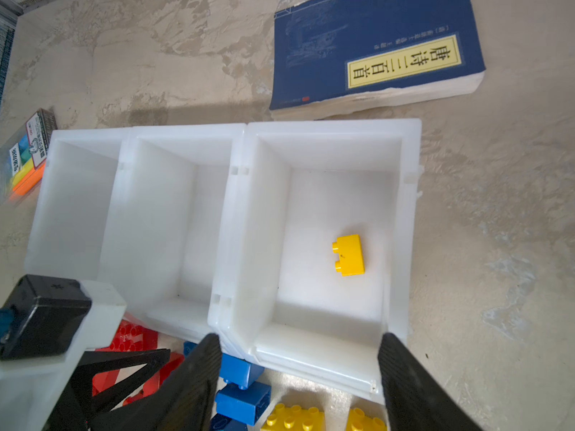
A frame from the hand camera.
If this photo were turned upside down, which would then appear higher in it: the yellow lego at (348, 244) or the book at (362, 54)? The yellow lego
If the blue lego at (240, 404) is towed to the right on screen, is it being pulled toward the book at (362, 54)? Yes
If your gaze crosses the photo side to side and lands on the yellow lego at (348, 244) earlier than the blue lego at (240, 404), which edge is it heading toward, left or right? Left
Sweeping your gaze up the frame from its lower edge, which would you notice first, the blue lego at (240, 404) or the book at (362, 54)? The blue lego
